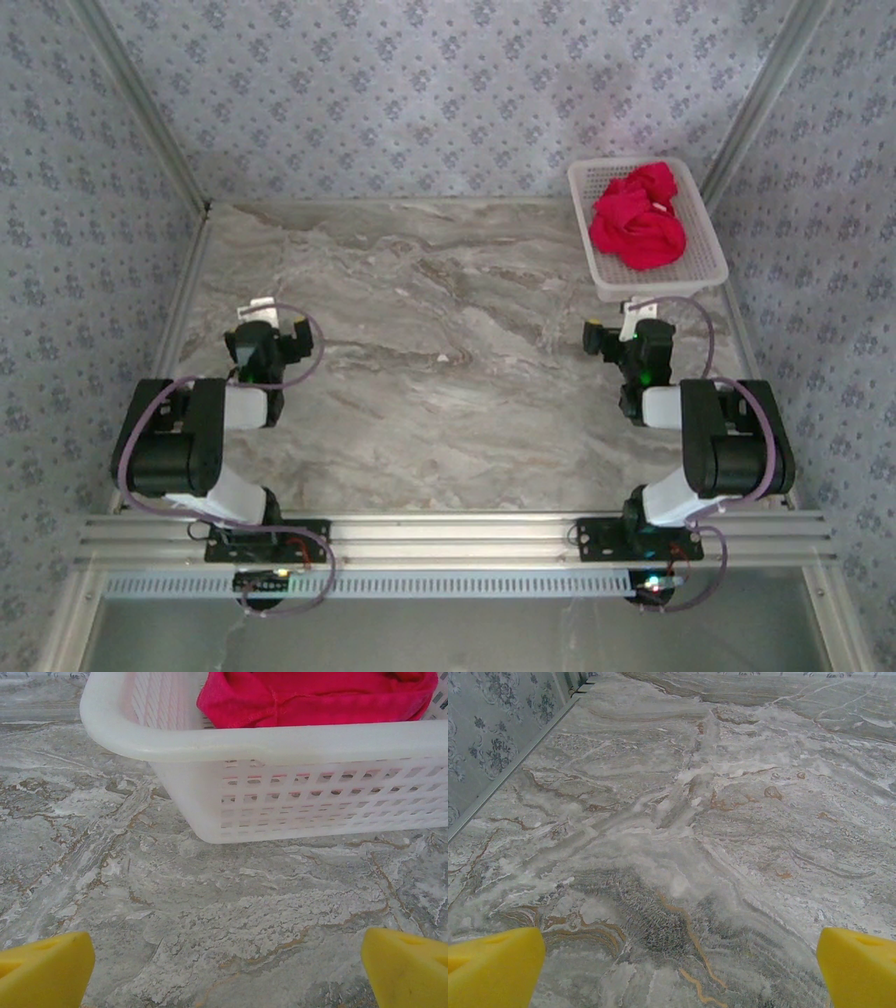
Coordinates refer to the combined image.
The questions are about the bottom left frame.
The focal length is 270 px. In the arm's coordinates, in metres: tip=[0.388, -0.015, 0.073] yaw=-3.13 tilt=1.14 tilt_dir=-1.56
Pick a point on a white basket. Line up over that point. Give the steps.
White basket: at (280, 742)
Where the gripper would land: (227, 983)
Gap right in the image ~ 0.017 m
Gap up in the image ~ 0.044 m
Image right, in the arm's axes = (cos(yaw), sin(yaw)) = (cos(-3.13), sin(-3.13)) = (-1.000, -0.012)
Image up, in the arm's axes = (-sin(yaw), cos(yaw)) = (0.012, -1.000)
Move = gap right * image right + gap up * image up = 0.017 * (-1.000, -0.012) + 0.044 * (0.012, -1.000) = (-0.016, -0.044) m
Goal = tip + move = (0.388, -0.015) + (-0.016, -0.044) = (0.372, -0.059) m
Length of the move = sqrt((-0.016)**2 + (-0.044)**2) = 0.047 m
Already lined up (within 0.02 m)? 0.047 >= 0.02, so no
